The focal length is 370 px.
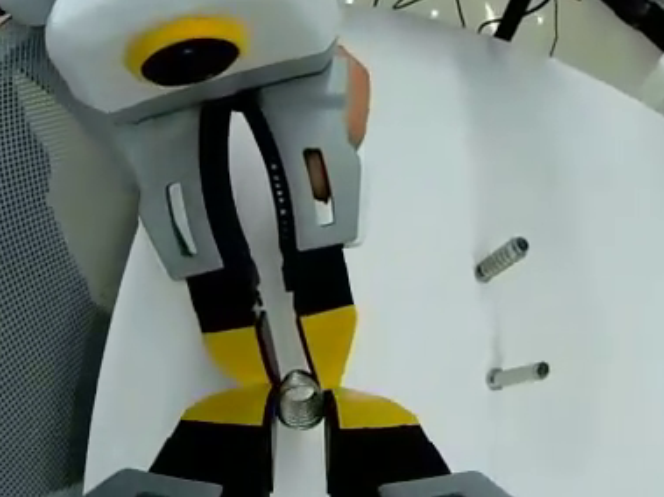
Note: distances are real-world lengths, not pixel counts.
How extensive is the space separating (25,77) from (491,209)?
371 millimetres

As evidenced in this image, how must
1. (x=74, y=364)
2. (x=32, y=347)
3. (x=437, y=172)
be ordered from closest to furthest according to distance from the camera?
(x=32, y=347), (x=74, y=364), (x=437, y=172)

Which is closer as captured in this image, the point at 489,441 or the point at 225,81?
the point at 225,81

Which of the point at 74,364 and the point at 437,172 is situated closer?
the point at 74,364

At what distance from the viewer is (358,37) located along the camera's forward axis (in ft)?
1.235

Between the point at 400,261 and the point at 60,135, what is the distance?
0.857 ft

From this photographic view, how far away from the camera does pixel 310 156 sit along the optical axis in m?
0.123

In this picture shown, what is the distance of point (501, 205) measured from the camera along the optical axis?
307 mm

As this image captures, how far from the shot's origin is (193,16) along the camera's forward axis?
0.059 metres

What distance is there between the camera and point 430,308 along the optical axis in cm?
26.1

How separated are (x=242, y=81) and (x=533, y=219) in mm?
296

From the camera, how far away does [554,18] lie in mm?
2088

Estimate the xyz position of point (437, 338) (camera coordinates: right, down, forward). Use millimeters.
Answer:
(76, 64, 252)

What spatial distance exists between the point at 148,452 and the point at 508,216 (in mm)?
336

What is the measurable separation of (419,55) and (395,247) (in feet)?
0.819

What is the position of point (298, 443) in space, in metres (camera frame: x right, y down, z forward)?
(-0.018, 0.125, 0.212)

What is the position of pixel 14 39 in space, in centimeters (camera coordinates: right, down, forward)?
(-19.4, -12.9, 13.8)

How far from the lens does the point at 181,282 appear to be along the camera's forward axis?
0.793ft

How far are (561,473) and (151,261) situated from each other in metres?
0.367

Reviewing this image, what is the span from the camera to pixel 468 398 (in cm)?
23.8

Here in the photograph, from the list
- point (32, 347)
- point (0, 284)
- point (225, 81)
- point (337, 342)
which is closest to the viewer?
point (225, 81)

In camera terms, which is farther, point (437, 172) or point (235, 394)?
point (437, 172)

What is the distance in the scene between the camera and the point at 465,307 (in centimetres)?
26.4
